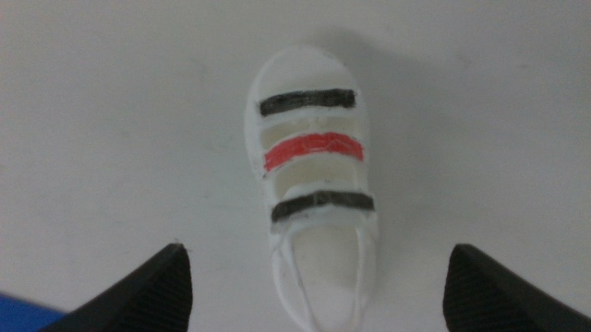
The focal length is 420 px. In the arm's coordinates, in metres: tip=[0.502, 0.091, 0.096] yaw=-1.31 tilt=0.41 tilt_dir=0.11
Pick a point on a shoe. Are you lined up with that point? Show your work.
Shoe: pixel (314, 195)
Going straight down, the gripper lands at: (299, 249)
Offset right in the image ≈ 0.005 m
Offset up in the image ≈ 0.024 m
Image right, in the arm's axes = (cos(yaw), sin(yaw)) = (cos(-1.31), sin(-1.31)) = (0.258, -0.966)
Image up, in the arm's axes = (-sin(yaw), cos(yaw)) = (0.966, 0.258)
Move = offset right × image right + offset up × image up = 0.005 × (0.258, -0.966) + 0.024 × (0.966, 0.258) = (0.024, 0.001) m
Goal = tip + move = (0.502, 0.091) + (0.024, 0.001) = (0.526, 0.092) m
Length of the move = √(0.024² + 0.001²) = 0.024 m
Lined up (within 0.02 m)? 0.024 ≥ 0.02, so no
